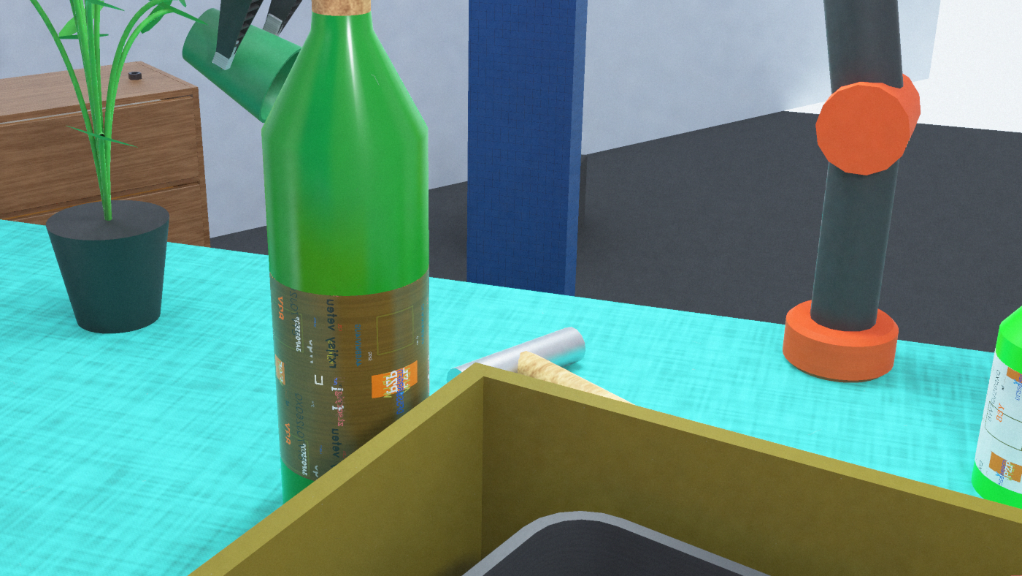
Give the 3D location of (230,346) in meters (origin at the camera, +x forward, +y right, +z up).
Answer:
(0.956, -0.213, -0.045)

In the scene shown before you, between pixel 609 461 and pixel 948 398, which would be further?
pixel 948 398

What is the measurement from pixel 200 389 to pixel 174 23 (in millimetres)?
2668

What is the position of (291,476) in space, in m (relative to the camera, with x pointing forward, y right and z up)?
(0.719, -0.125, -0.108)

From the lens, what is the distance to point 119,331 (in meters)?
0.974

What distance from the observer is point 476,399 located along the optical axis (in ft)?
2.142

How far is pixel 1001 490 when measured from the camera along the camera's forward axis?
2.511 feet

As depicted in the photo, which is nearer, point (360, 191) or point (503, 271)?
point (360, 191)

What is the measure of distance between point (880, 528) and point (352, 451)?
284 millimetres

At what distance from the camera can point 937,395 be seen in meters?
0.906

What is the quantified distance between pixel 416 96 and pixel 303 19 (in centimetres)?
47.8

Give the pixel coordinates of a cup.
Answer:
[246, 63]

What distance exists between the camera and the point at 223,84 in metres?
1.052

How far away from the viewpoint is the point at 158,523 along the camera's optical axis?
737 millimetres

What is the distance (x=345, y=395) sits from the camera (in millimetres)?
682

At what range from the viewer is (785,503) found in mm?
591

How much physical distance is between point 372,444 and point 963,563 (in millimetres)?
271
